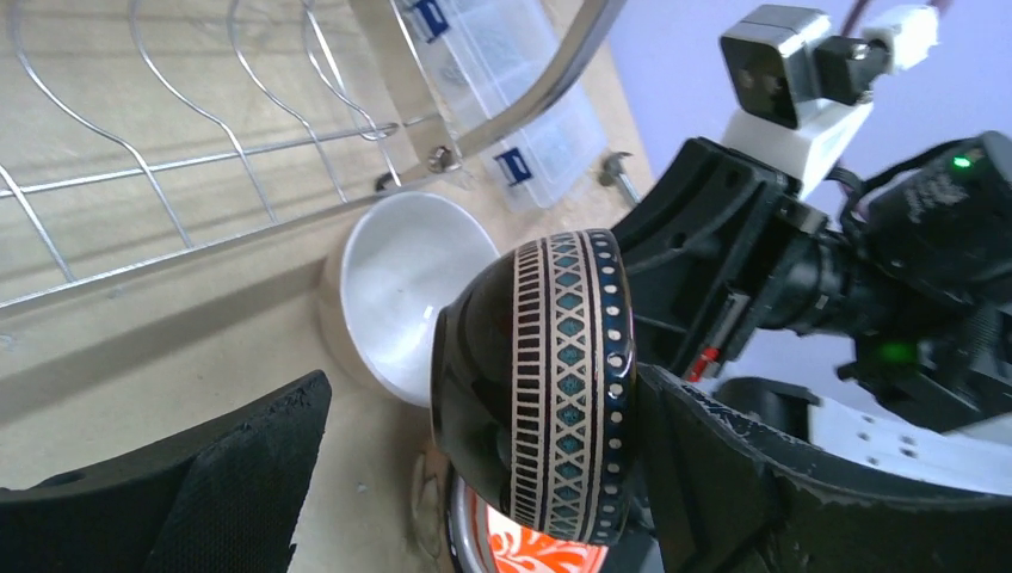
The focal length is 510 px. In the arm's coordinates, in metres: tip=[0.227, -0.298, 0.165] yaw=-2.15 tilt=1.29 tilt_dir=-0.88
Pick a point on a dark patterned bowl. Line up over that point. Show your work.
Dark patterned bowl: pixel (532, 351)
Going straight down, the gripper lands at: (475, 380)
Gap right in the image: about -0.005 m (measured in the arm's xy plane; from this camera angle, the point appears right of the landing spot)
Gap up in the image: about 0.004 m
Image right, in the arm's axes = (cos(yaw), sin(yaw)) = (cos(-2.15), sin(-2.15)) = (-0.547, -0.837)
Image up, in the arm's axes = (-sin(yaw), cos(yaw)) = (0.837, -0.547)
Move = gap right * image right + gap up * image up = -0.005 * (-0.547, -0.837) + 0.004 * (0.837, -0.547) = (0.006, 0.002) m
Target = tip + move = (0.227, -0.298) + (0.006, 0.002) = (0.233, -0.296) m
Length of the move = sqrt(0.006^2 + 0.002^2) = 0.006 m
Lined up already (within 0.02 m)? 0.006 < 0.02, so yes
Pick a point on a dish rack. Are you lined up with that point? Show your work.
Dish rack: pixel (156, 125)
Going straight down, the gripper lands at: (475, 380)
Gap right in the image: about -0.074 m
Gap up in the image: about 0.127 m
Image right, in the arm's axes = (cos(yaw), sin(yaw)) = (cos(-2.15), sin(-2.15)) = (-0.547, -0.837)
Image up, in the arm's axes = (-sin(yaw), cos(yaw)) = (0.837, -0.547)
Move = gap right * image right + gap up * image up = -0.074 * (-0.547, -0.837) + 0.127 * (0.837, -0.547) = (0.147, -0.008) m
Target = tip + move = (0.227, -0.298) + (0.147, -0.008) = (0.374, -0.306) m
Length of the move = sqrt(0.147^2 + (-0.008)^2) = 0.147 m
Lined up (within 0.02 m)? 0.147 >= 0.02, so no
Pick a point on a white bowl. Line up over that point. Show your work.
White bowl: pixel (415, 251)
Going straight down, the gripper lands at: (475, 380)
Gap right in the image: about 0.067 m (measured in the arm's xy plane; from this camera angle, the point appears left of the landing spot)
Gap up in the image: about 0.102 m
Image right, in the arm's axes = (cos(yaw), sin(yaw)) = (cos(-2.15), sin(-2.15)) = (-0.547, -0.837)
Image up, in the arm's axes = (-sin(yaw), cos(yaw)) = (0.837, -0.547)
Move = gap right * image right + gap up * image up = 0.067 * (-0.547, -0.837) + 0.102 * (0.837, -0.547) = (0.049, -0.112) m
Target = tip + move = (0.227, -0.298) + (0.049, -0.112) = (0.276, -0.410) m
Length of the move = sqrt(0.049^2 + (-0.112)^2) = 0.122 m
Lined up already (within 0.02 m)? 0.122 >= 0.02, so no
